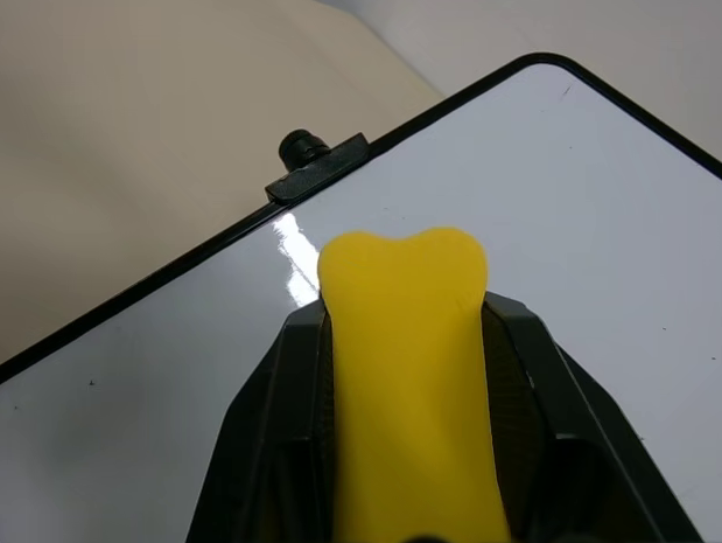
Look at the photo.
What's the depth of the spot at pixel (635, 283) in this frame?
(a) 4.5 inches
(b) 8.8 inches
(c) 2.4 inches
a
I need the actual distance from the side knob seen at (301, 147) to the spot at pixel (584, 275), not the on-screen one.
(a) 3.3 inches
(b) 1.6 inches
a
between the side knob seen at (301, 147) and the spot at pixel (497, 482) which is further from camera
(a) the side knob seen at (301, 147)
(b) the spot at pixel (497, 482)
a
